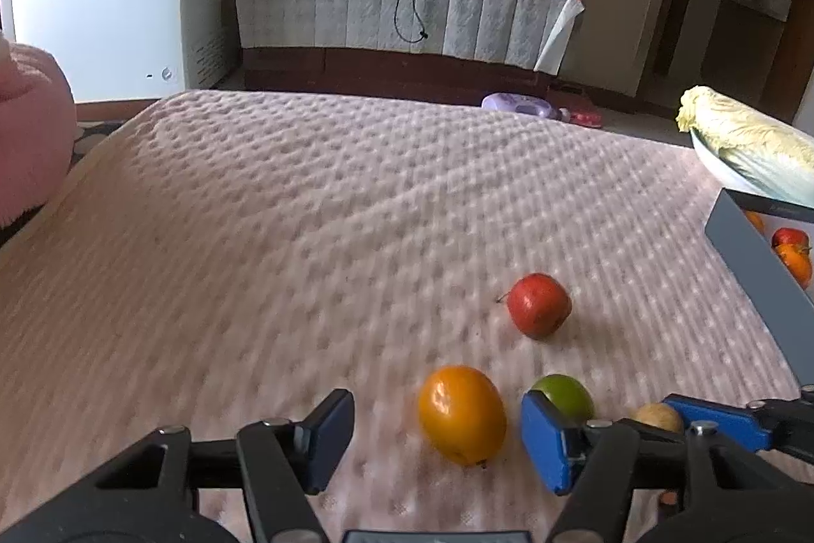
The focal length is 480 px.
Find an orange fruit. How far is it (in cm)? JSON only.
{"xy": [462, 423], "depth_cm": 16.9}
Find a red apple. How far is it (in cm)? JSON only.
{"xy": [538, 304], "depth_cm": 22.4}
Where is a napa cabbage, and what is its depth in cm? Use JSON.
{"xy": [758, 147], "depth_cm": 40.0}
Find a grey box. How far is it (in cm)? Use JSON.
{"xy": [770, 285], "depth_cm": 26.5}
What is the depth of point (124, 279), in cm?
22.4
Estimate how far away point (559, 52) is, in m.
1.522
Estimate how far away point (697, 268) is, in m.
0.309
